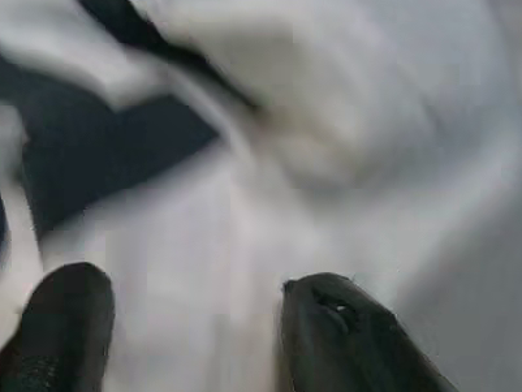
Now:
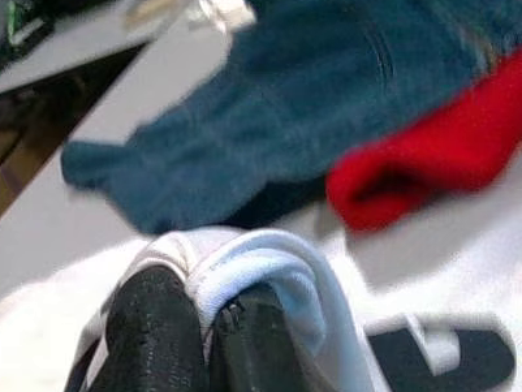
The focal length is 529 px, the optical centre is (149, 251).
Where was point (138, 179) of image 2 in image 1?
out of view
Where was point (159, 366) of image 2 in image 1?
on the gripper
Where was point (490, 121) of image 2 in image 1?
out of view
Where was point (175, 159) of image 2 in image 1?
out of view
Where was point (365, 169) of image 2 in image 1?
out of view
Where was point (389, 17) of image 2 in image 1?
out of view
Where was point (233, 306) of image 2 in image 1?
on the gripper
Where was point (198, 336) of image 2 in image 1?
on the gripper
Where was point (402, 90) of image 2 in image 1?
out of view
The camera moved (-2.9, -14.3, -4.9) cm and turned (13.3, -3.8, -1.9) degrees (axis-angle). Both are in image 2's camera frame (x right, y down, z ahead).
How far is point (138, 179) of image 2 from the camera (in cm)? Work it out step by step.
Same point in image 1: out of view, so can't triangulate
Depth by eye: about 57.5 cm
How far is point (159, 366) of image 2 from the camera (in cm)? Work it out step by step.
Same point in image 1: it moves with the camera, so can't triangulate
Depth by eye: about 6.7 cm
